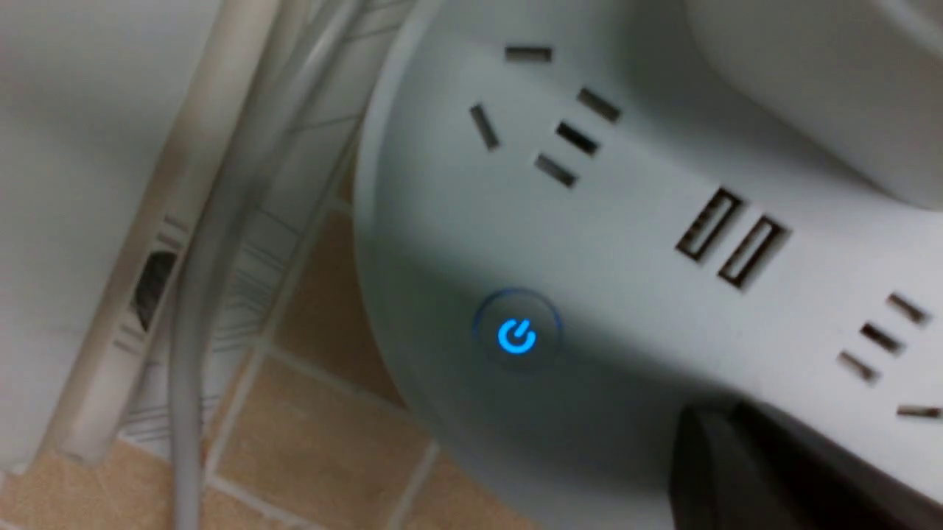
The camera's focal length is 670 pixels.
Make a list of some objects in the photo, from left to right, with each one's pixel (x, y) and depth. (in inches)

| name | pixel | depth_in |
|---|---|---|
| white plastic device | [92, 94] | 4.5 |
| black plastic part | [151, 286] | 5.3 |
| grey cable | [239, 185] | 5.6 |
| white plastic device | [573, 235] | 4.6 |

